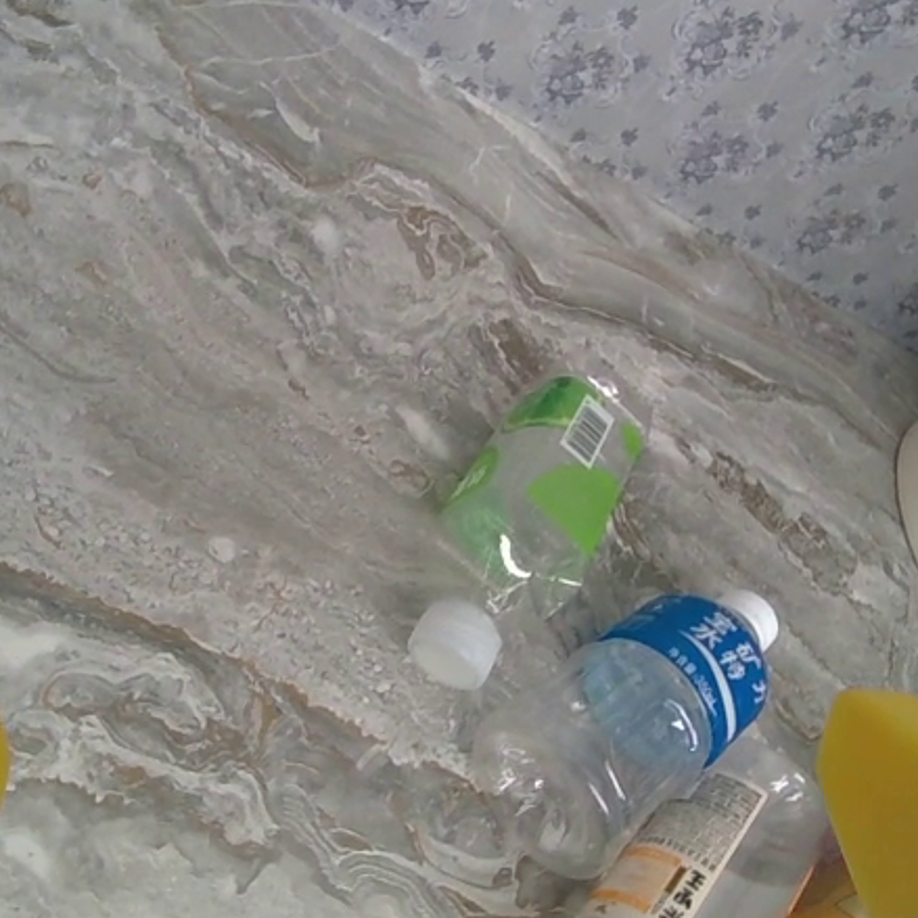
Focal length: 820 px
Does the hand have to go higher or lower in its camera image to point at the bottle at [582, 755]?
[A] up
[B] down

[B]

So is the bottle at [582, 755] left of the fingers, or right of them?
[A] right
[B] left

[A]

Given the gripper's current pointing direction, how far ahead of the fingertips is the cap at [456, 636]?
[A] 7 cm
[B] 11 cm
[C] 17 cm

[C]

How far forward is the bottle at [582, 755], measured from the fingertips along where the gripper points?
[A] 25 cm
[B] 13 cm
[C] 36 cm
[D] 18 cm

[D]

